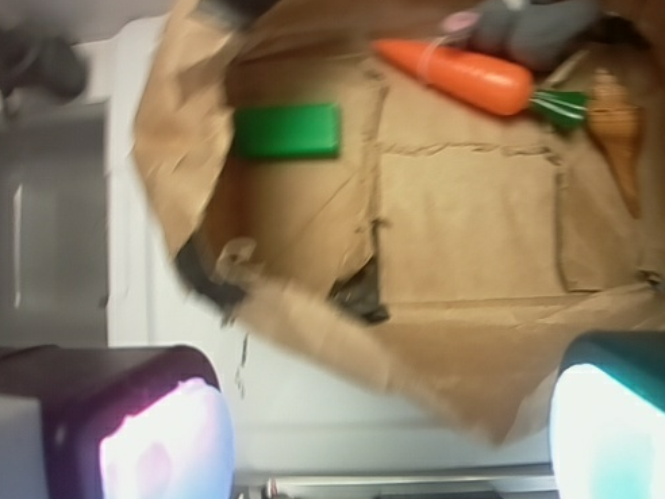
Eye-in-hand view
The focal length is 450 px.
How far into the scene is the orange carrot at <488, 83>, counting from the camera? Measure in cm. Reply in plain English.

Relative to the camera, the orange carrot at <488, 83> sits at a depth of 24.7 cm.

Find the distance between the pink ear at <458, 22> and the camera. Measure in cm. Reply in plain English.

In camera coordinates, the pink ear at <458, 22> has a depth of 22.8 cm.

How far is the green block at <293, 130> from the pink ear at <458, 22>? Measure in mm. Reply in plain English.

Between the green block at <293, 130> and the pink ear at <458, 22>, the distance is 108 mm.

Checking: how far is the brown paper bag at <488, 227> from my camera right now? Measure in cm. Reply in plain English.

In camera coordinates, the brown paper bag at <488, 227> has a depth of 25.7 cm.

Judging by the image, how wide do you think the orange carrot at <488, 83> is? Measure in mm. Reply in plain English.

In reality, the orange carrot at <488, 83> is 25 mm wide.

